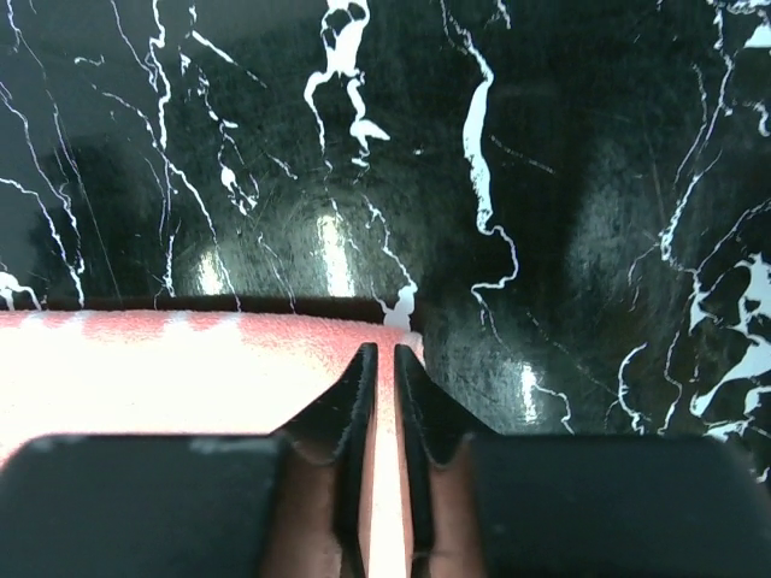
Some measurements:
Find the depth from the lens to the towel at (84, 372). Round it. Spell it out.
Nine inches
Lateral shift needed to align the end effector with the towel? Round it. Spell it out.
Left by six inches
